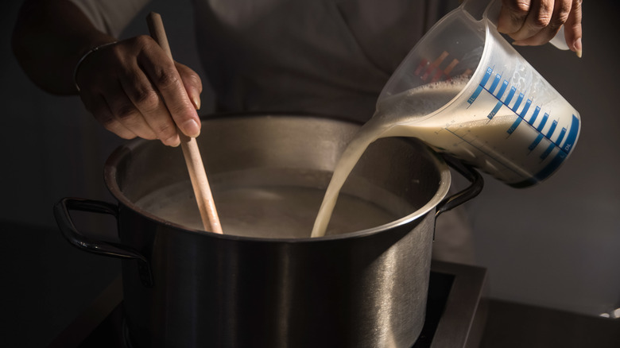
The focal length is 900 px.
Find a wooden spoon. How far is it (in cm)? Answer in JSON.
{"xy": [189, 145], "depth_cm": 82.4}
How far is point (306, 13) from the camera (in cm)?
108.2
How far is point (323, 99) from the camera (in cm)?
112.3
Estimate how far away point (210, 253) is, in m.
0.687
